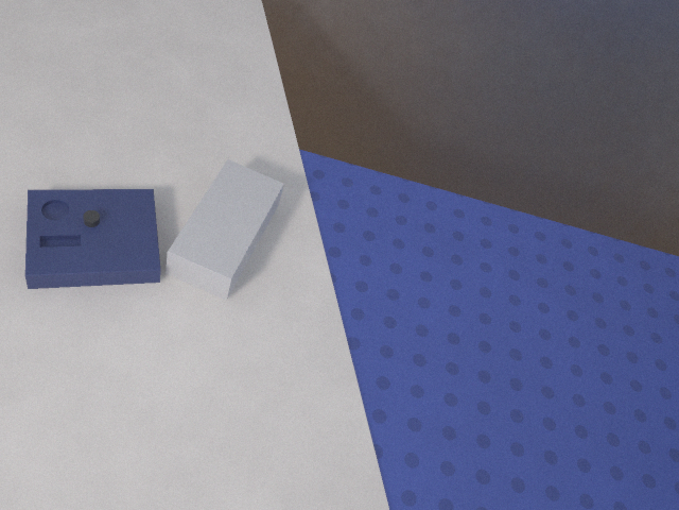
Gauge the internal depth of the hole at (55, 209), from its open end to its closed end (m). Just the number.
0.004
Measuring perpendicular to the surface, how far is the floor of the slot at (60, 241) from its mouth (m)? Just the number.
0.006
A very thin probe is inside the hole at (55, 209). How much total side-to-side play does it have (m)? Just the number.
0.021
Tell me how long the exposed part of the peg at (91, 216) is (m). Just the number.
0.007
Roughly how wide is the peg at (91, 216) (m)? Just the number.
0.013
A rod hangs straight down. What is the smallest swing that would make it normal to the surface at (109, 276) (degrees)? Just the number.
88
